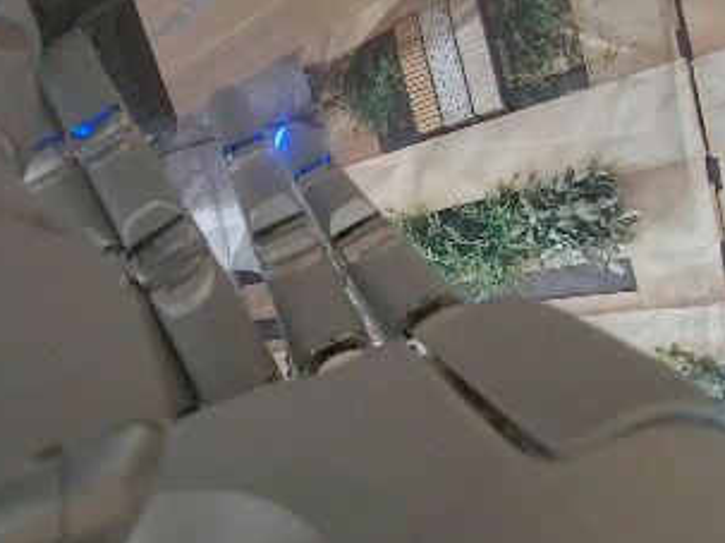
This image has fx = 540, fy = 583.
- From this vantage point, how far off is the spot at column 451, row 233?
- 63.7 centimetres
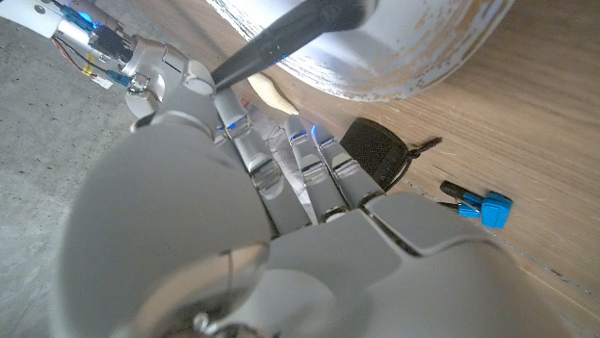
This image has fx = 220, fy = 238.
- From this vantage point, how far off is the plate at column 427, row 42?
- 10.5 centimetres
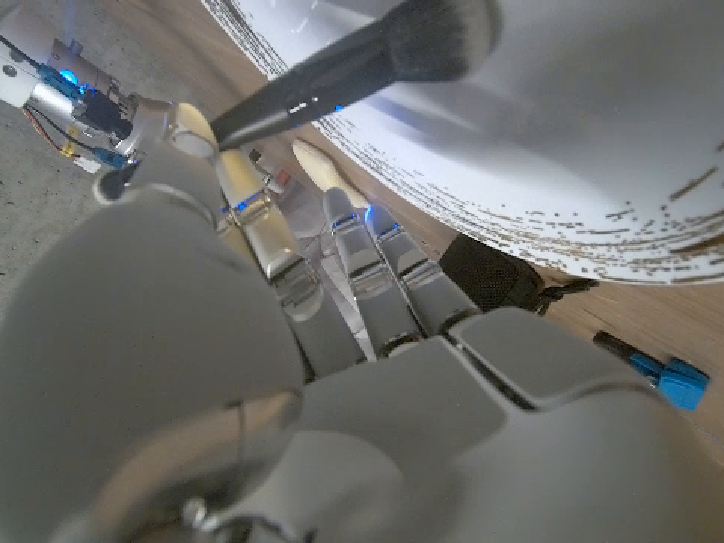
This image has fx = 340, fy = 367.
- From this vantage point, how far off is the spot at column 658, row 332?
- 20.7 centimetres
